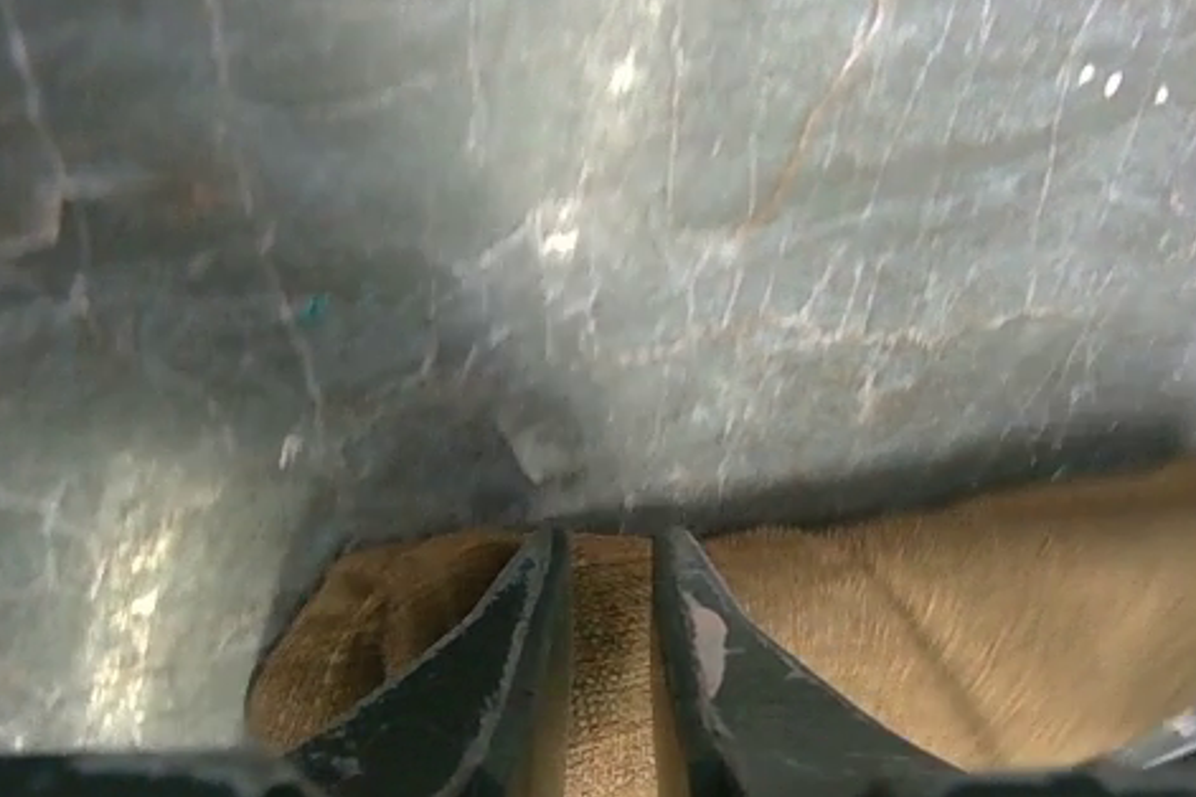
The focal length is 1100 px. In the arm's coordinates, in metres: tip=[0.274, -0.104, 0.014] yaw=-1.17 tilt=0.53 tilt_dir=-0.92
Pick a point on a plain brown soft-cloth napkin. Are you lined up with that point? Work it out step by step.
Plain brown soft-cloth napkin: pixel (1027, 620)
Spot straight below the gripper: (607, 551)
Offset right in the image ≈ 0.084 m
Offset up in the image ≈ -0.058 m
Image right, in the arm's axes = (cos(yaw), sin(yaw)) = (cos(-1.17), sin(-1.17)) = (0.390, -0.921)
Image up, in the arm's axes = (-sin(yaw), cos(yaw)) = (0.921, 0.390)
Move = offset right · image right + offset up · image up = 0.084 · (0.390, -0.921) + (-0.058) · (0.921, 0.390) = (-0.021, -0.100) m
New position = tip + move = (0.274, -0.104) + (-0.021, -0.100) = (0.253, -0.204) m
Length of the move = √((-0.021)² + (-0.100)²) = 0.102 m
Lined up (within 0.02 m)? 0.102 ≥ 0.02, so no
